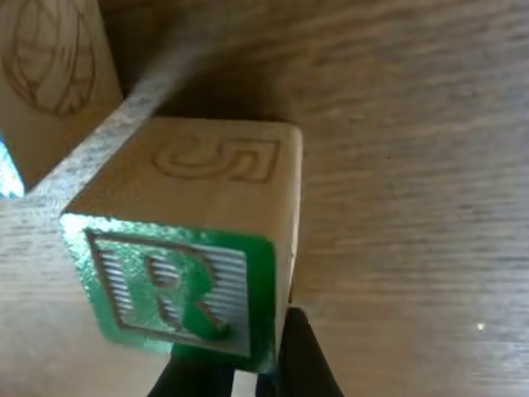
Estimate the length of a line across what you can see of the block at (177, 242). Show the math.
True size ~ 3.9 cm
Endpoints: (169, 352), (187, 120)
Apparent size = sqrt((187 - 169)**2 + (352 - 120)**2) = 233 px
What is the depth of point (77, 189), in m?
0.098
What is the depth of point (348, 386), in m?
0.114
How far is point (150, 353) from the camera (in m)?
0.131
